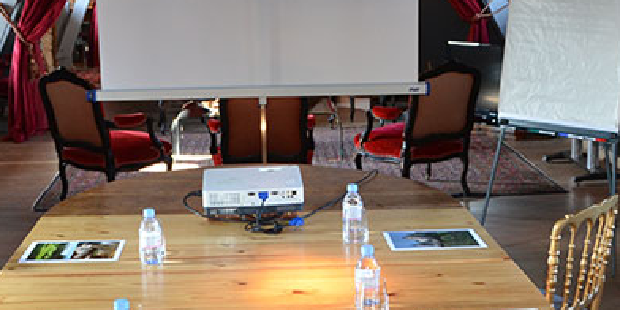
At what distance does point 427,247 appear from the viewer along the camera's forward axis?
9.66ft

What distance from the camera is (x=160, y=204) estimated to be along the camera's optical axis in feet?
11.3

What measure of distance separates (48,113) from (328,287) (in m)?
3.55

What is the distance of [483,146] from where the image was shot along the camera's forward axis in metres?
8.02

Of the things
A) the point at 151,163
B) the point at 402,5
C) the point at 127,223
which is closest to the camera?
the point at 127,223

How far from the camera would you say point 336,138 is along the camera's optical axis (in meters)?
8.38

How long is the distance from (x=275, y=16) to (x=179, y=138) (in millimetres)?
3581

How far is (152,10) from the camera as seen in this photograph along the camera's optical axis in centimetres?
408

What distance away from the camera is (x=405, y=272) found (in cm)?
275

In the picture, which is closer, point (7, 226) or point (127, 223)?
point (127, 223)

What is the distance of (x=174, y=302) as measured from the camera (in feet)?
8.38

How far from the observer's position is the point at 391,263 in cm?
283

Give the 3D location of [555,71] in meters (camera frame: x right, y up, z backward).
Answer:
(1.25, 0.42, -5.06)

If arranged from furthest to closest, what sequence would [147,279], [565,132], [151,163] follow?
[151,163]
[565,132]
[147,279]

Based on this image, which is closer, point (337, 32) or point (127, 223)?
point (127, 223)

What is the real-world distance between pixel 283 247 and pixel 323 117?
640 centimetres

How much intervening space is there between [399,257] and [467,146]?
10.9ft

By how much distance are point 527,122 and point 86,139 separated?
8.13 ft

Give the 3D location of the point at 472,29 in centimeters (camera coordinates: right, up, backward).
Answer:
(138, 107, -846)

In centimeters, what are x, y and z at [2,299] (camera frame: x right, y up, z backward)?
(-79, -37, -259)

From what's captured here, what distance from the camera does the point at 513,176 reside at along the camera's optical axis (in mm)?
6942

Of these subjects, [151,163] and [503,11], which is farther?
[503,11]

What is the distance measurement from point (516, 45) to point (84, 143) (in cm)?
249
